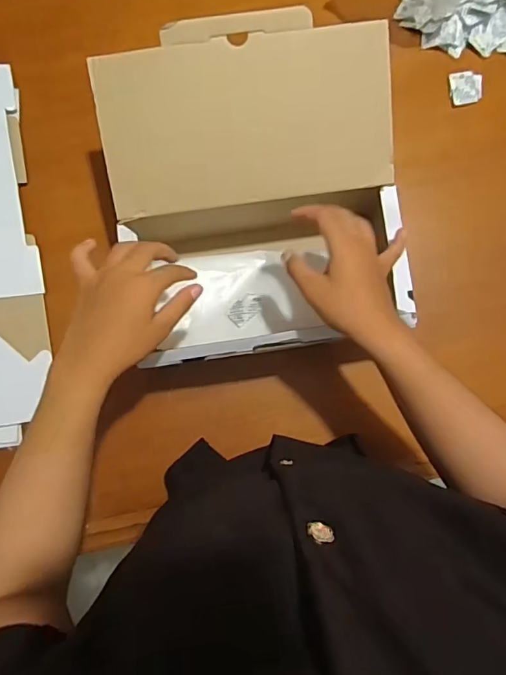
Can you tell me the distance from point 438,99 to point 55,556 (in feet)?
2.091

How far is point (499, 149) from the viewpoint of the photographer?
1.984 ft

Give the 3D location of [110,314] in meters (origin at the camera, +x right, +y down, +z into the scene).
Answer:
(-0.111, -0.018, 0.387)

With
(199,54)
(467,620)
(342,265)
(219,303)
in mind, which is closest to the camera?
(467,620)

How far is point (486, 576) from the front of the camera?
24.2cm

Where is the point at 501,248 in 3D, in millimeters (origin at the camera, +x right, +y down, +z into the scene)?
(299, -108, 605)

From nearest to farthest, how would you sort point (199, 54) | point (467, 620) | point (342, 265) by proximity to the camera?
point (467, 620), point (342, 265), point (199, 54)

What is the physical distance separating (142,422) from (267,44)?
406mm

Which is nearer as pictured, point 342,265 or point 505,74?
point 342,265

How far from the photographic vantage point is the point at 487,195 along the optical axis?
1.997 feet

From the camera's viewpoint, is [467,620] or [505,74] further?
[505,74]

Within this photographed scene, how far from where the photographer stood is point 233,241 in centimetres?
59.9

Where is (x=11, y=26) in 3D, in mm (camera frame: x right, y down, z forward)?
(-285, -366, 591)

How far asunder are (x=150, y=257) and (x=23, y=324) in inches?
9.45

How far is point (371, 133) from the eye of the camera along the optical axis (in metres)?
0.484

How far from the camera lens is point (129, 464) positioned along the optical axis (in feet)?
1.855

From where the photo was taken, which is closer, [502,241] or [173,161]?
[173,161]

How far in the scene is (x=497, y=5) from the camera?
587 mm

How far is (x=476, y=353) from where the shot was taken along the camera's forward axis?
61.9 cm

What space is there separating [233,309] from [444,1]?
1.334 ft

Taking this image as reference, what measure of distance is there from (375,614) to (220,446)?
360 mm

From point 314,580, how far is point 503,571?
0.093 m

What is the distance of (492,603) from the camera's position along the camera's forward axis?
0.231 meters
